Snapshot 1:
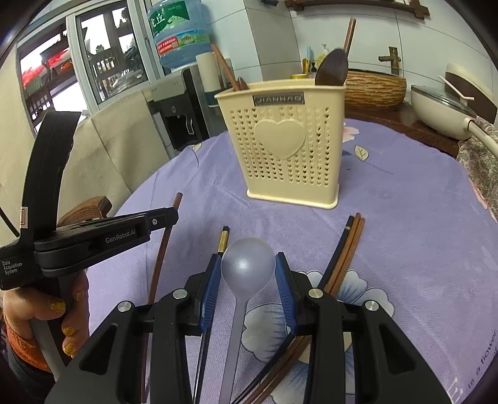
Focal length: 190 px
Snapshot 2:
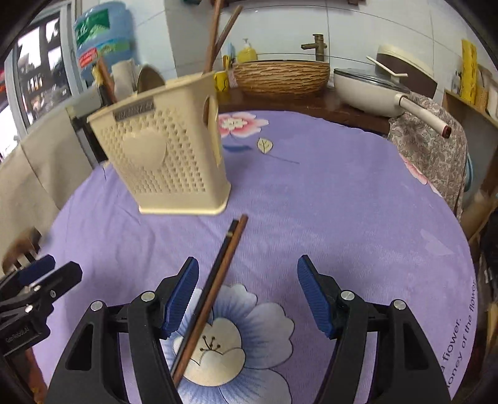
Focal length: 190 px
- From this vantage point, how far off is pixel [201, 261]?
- Approx. 7.3 inches.
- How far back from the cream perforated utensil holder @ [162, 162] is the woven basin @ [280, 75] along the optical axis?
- Approx. 12.3 inches.
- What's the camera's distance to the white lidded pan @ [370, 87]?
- Approx. 14.7 inches.
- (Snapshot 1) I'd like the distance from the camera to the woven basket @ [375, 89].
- Approx. 16.8 inches.
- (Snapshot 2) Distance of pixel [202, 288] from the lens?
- Approx. 6.5 inches.
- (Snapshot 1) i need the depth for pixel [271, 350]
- Approx. 5.2 inches.
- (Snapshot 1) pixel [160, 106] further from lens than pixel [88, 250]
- Yes.
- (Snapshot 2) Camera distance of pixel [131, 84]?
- Approx. 19.1 inches.
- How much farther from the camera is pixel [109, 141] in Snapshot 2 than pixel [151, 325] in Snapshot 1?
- 3.9 inches.
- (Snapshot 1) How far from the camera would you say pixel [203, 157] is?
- Approx. 16.4 inches.
